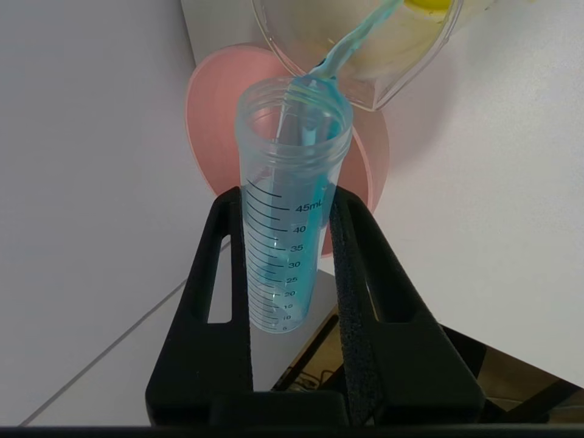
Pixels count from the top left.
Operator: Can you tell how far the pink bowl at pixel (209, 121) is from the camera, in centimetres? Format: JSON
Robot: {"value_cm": 28.6}
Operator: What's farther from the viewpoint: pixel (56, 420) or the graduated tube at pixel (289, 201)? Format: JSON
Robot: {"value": "pixel (56, 420)"}
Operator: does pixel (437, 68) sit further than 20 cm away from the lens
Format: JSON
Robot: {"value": true}
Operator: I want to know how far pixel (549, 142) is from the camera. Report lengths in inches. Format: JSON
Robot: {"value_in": 9.0}
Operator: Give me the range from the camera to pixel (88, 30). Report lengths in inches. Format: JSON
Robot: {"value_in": 10.2}
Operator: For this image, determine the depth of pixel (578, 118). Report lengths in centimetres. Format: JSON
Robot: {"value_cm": 21.4}
